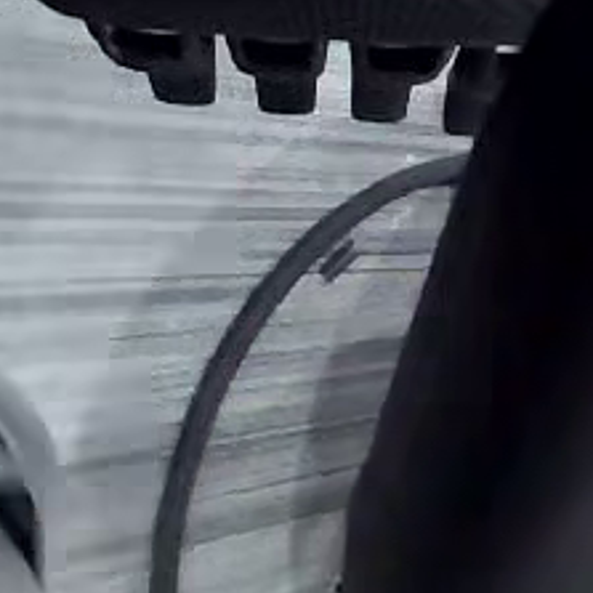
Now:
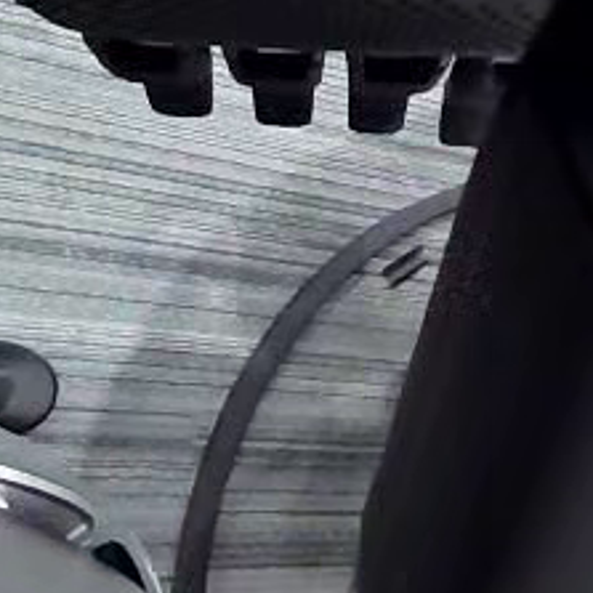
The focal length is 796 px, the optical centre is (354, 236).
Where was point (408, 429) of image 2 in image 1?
on the gripper
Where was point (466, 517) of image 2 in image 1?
on the gripper
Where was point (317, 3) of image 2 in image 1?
on the gripper
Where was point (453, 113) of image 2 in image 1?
on the gripper
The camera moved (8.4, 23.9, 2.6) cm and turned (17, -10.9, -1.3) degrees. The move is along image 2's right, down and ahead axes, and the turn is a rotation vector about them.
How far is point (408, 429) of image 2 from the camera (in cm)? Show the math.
In image 1: it moves with the camera, so can't triangulate
Estimated depth ~ 6.8 cm
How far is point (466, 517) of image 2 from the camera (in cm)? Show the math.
In image 1: it moves with the camera, so can't triangulate
Estimated depth ~ 5.8 cm
